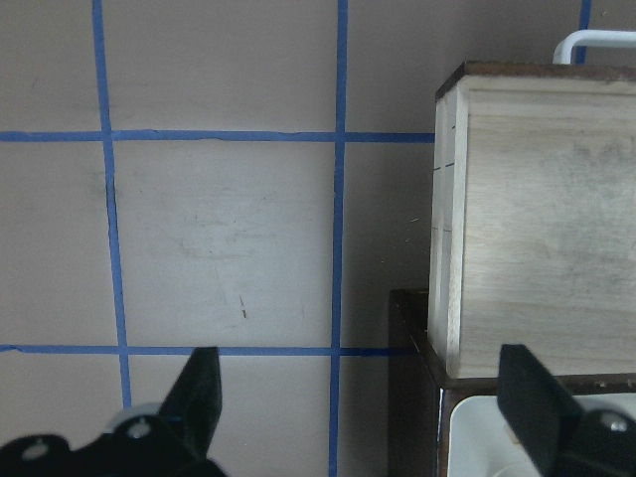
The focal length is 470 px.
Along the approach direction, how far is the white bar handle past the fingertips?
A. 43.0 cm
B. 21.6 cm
B. 21.6 cm

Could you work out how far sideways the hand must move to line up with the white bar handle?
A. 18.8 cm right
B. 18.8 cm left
A. 18.8 cm right

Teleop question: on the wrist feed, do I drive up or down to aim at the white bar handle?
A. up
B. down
A. up

